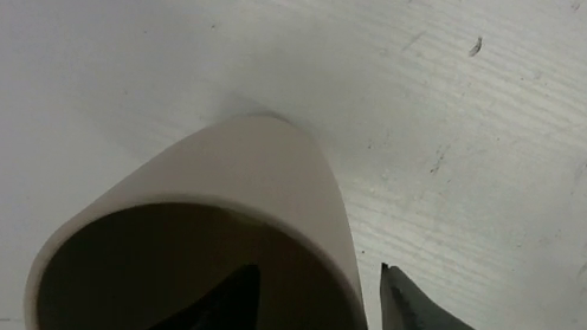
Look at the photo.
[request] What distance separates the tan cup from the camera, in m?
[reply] ~0.177 m
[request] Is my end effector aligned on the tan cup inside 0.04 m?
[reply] No
